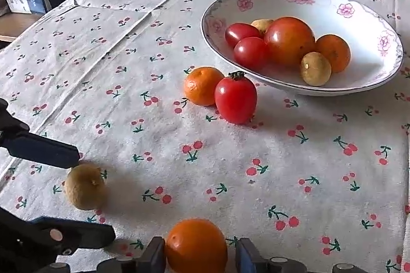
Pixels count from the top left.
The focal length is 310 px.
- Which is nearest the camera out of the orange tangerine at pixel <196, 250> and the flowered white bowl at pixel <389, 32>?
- The nearer one is the orange tangerine.
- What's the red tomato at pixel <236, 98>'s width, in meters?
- Maybe 0.030 m.
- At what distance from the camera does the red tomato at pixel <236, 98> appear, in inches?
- The camera is 7.7 in from the red tomato at pixel <236, 98>.
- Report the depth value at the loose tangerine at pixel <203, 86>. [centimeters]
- Around 21.4 cm.
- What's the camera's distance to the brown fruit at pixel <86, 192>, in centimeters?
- It's roughly 17.8 cm from the lens.
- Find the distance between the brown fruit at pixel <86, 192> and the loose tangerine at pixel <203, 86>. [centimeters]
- About 11.0 cm apart.
